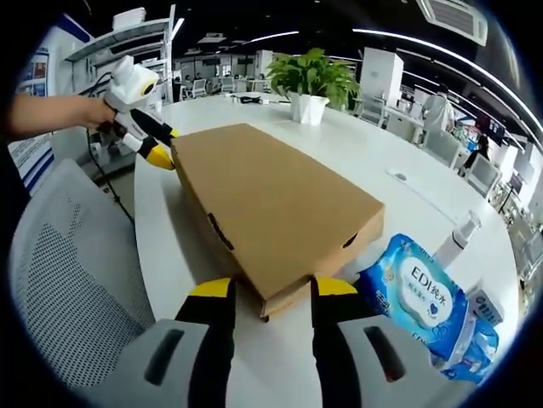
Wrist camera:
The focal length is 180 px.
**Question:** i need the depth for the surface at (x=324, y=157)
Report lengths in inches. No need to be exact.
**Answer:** ~18 in

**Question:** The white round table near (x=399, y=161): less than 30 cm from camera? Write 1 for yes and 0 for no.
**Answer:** 0

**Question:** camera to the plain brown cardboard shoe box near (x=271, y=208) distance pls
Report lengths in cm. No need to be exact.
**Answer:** ~14 cm

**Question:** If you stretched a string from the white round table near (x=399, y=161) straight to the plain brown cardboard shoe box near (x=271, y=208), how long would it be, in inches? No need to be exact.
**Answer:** ~23 in

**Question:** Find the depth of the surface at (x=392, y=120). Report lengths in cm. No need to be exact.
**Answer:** ~225 cm

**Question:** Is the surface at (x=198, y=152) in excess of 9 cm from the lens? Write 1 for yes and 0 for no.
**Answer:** 1

